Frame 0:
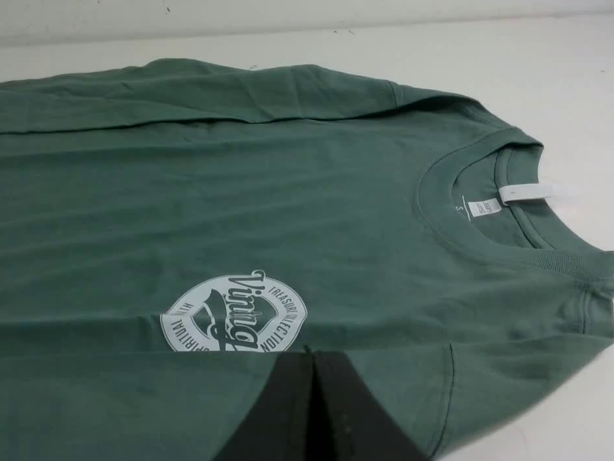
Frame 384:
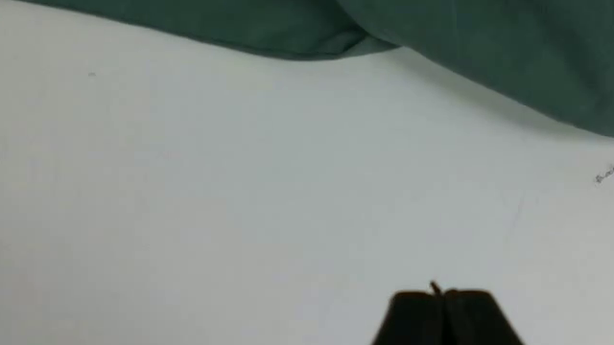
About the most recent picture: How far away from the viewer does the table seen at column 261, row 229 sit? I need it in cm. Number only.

39.8

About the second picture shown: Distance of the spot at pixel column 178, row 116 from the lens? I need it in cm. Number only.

42.2

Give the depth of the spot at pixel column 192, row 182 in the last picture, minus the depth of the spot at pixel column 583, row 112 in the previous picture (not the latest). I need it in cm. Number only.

-15.5

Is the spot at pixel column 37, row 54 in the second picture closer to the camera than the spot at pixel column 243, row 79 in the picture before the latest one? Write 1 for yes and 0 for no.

1

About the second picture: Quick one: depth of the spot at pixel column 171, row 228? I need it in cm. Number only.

41.8

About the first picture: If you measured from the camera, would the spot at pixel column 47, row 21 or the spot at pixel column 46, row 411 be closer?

spot at pixel column 46, row 411

